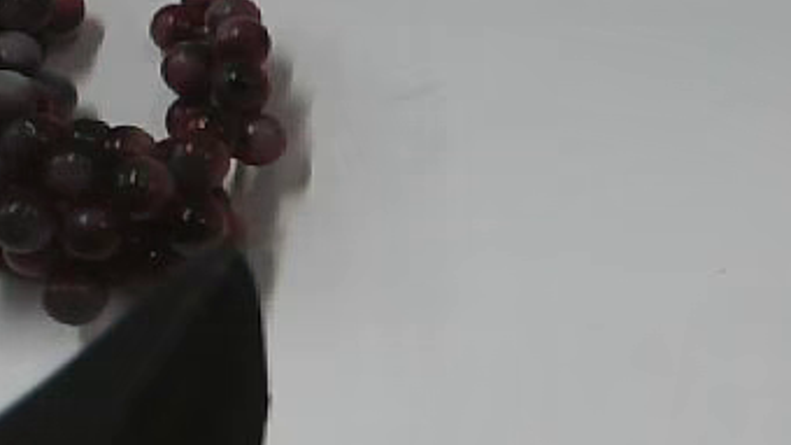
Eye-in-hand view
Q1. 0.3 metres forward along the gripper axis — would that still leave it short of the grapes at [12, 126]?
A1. No

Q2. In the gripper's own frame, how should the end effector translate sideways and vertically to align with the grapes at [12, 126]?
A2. Left 0.152 metres, then down 0.073 metres

